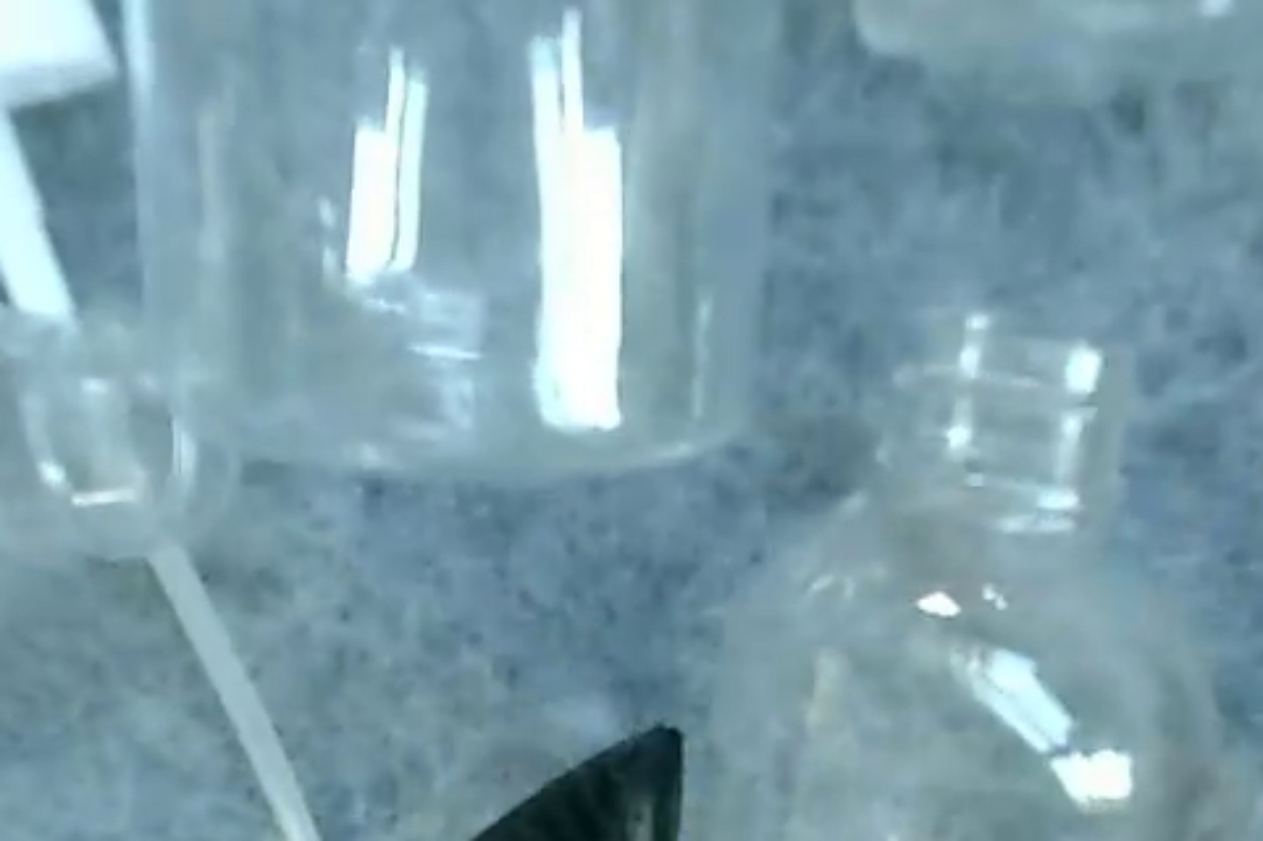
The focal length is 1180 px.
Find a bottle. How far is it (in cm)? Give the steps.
Pixel: (946, 781)
Edge pixels: (715, 715), (1183, 836)
Size in the image = √((1183 - 715)² + (836 - 715)²) = 483 px
Real size ≈ 5.3 cm
Depth = focal length · real size / size in the image = 1180 · 5.3 / 483 = 12.9 cm
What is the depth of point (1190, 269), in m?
0.11
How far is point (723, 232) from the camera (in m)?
0.11
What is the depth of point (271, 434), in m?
0.11
